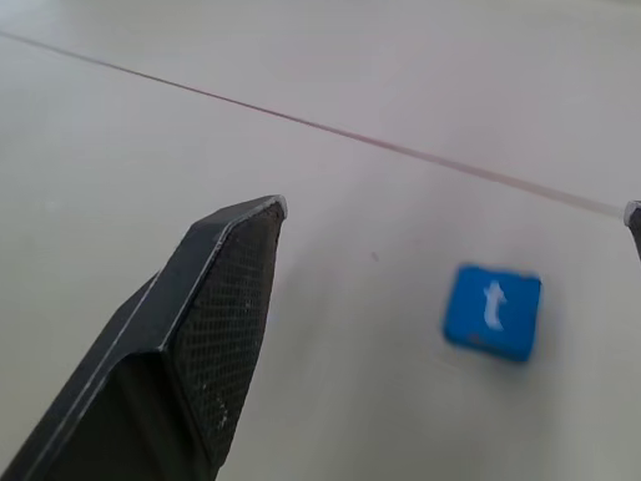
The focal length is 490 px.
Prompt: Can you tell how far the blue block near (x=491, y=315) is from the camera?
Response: It's roughly 0.156 metres from the lens.

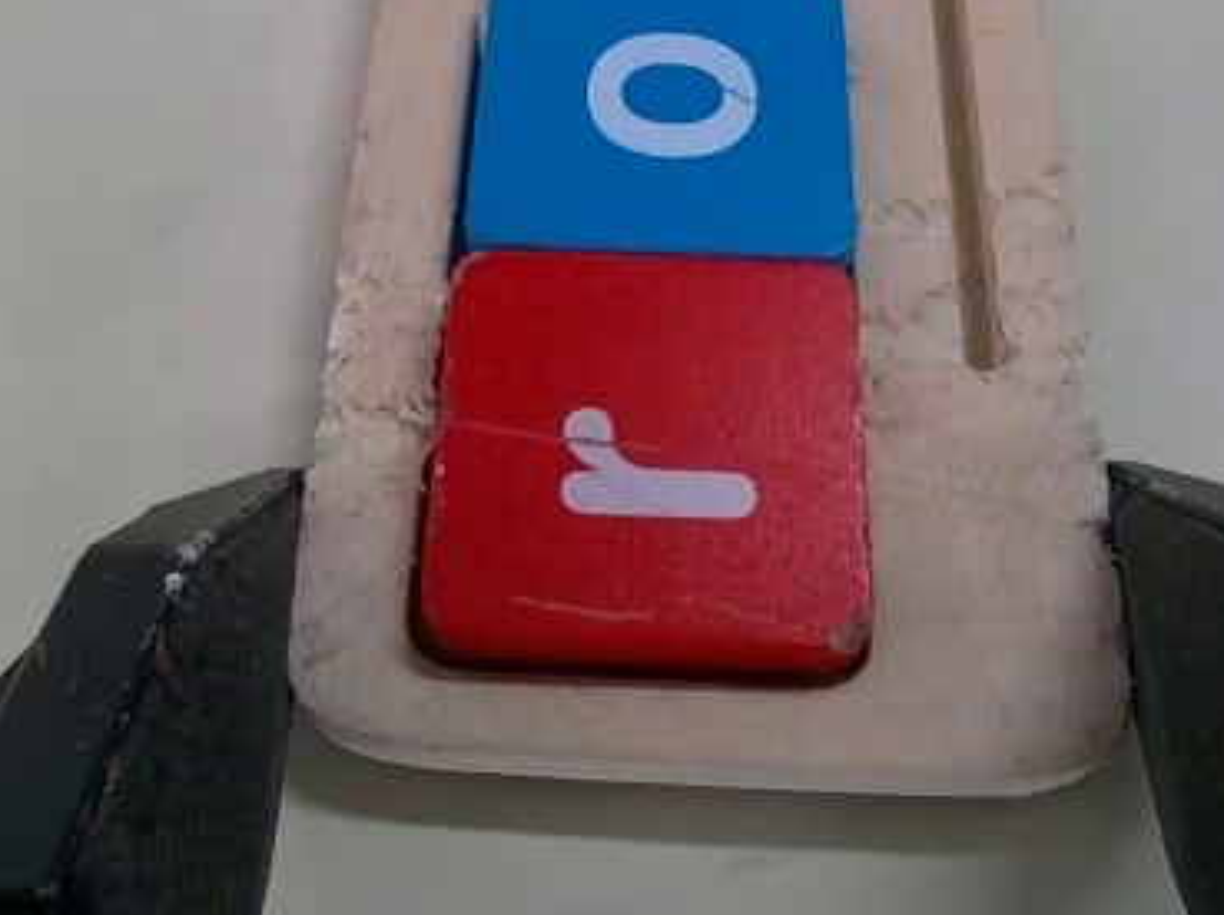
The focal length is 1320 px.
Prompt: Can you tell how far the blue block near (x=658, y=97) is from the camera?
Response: It's roughly 0.108 metres from the lens.

